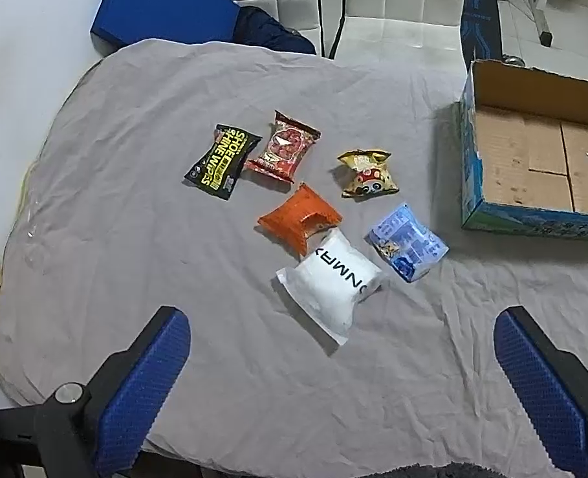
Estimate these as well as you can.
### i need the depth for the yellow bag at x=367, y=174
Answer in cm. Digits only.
54.9

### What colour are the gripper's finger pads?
dark blue

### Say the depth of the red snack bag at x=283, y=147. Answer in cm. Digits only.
59.5

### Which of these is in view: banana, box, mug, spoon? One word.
box

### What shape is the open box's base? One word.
rectangular

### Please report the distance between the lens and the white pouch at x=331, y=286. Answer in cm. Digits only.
50.0

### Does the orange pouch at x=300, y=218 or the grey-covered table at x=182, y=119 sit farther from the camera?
grey-covered table

